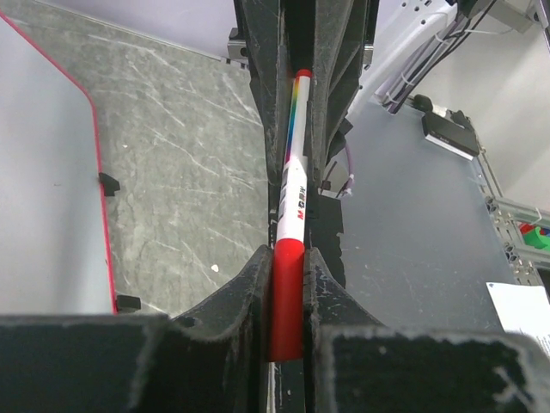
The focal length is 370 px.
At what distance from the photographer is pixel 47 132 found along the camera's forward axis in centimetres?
40.9

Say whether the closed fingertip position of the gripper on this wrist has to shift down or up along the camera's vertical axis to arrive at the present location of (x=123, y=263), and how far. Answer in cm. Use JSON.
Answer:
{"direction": "down", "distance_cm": 4.8}

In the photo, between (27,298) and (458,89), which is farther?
(458,89)

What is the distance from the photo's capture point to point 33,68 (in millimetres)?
437

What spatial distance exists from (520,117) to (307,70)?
1315 millimetres

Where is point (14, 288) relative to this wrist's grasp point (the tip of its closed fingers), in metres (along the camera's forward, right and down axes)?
(0.133, -0.195, 0.041)

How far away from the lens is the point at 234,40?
0.21 metres

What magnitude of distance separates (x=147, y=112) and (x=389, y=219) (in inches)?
17.14

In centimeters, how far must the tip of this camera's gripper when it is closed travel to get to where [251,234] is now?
38.3

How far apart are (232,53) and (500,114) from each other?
1.25 metres

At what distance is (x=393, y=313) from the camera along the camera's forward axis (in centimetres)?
53.6

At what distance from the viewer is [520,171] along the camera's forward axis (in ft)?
4.56

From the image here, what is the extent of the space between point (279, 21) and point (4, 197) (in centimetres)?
28.1

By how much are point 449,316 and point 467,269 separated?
120 millimetres

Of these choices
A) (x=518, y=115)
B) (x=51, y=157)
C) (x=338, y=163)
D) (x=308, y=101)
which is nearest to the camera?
(x=308, y=101)

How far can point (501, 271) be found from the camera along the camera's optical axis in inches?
26.66

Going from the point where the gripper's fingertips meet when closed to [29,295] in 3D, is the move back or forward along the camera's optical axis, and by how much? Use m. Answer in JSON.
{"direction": "forward", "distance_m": 0.145}

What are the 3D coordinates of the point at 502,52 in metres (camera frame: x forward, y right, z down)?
(0.976, 0.633, -0.430)

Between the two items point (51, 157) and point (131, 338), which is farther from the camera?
point (51, 157)

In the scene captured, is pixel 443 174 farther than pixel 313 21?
Yes

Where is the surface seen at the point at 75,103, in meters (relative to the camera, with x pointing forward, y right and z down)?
(0.483, -0.248, -0.128)

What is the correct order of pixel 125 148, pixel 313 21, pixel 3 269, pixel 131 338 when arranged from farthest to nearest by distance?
pixel 125 148
pixel 3 269
pixel 313 21
pixel 131 338

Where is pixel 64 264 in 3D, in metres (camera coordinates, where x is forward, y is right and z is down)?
(0.347, -0.187, 0.052)

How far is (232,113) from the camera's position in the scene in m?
0.65

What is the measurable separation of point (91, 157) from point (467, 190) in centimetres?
72.0

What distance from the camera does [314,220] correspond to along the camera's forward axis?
564mm

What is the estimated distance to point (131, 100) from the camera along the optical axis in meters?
0.59
